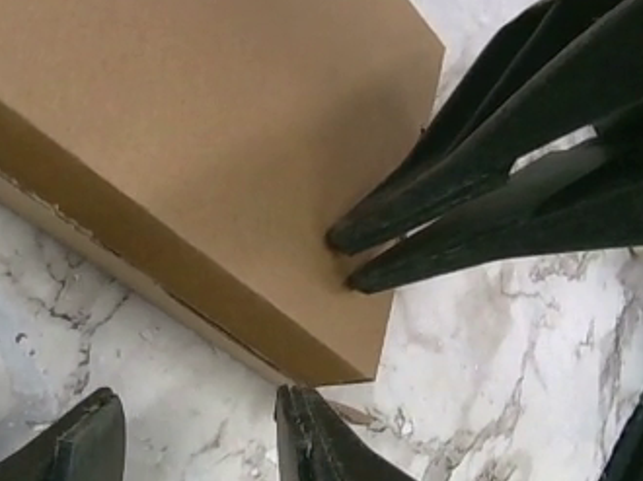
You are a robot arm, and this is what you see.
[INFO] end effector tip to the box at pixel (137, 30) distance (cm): 8.5
